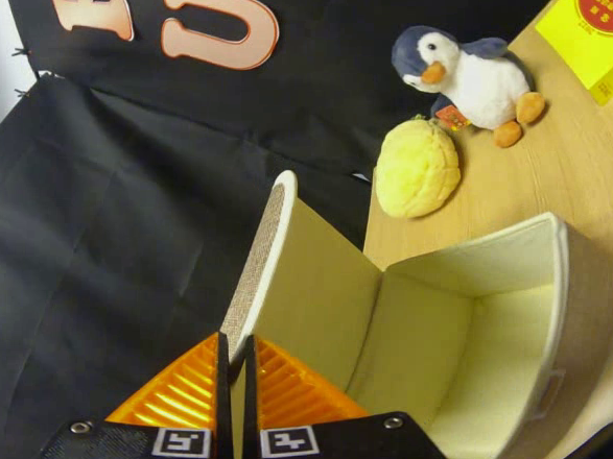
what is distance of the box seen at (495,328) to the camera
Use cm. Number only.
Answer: 32
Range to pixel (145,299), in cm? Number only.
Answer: 87
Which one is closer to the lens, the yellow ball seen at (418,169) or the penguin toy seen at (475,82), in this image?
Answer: penguin toy
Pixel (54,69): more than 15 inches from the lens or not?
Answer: Yes.
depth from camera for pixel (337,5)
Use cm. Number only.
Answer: 56
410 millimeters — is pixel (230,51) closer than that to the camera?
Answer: No.
